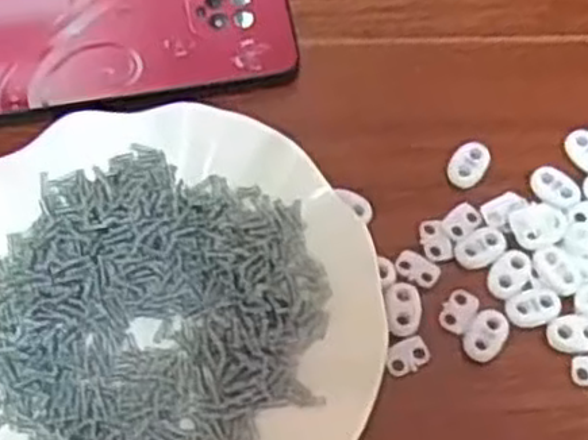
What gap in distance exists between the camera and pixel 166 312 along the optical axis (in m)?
0.383

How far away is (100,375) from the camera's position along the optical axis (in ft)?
1.206

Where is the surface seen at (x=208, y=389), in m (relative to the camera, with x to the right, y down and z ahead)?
(-0.034, 0.067, 0.365)

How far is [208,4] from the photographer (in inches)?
17.34

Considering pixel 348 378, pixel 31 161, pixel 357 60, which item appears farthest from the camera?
pixel 357 60

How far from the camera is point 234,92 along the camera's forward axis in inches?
16.98

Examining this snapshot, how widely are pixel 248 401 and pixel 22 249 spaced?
112mm

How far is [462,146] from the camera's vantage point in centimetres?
42.0

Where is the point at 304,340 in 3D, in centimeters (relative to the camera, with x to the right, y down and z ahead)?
(0.4, 4.8, 37.0)

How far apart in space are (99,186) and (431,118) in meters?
0.155

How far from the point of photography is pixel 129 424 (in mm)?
358

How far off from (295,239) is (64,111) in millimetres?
120

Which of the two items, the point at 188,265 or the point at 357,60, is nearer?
the point at 188,265

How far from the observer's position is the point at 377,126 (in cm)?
43.2

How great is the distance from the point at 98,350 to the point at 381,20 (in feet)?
0.694

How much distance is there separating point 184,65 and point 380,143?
9.7 centimetres

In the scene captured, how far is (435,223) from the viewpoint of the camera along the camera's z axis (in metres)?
0.407

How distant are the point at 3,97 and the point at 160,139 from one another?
0.253ft

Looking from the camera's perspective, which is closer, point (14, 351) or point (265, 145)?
point (14, 351)

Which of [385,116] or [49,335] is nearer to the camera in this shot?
[49,335]

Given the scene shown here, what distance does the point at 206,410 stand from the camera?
1.188ft

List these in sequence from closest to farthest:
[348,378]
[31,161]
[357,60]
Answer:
[348,378] < [31,161] < [357,60]

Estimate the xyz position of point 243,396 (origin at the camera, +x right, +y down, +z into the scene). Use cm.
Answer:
(-2.0, 6.9, 36.2)
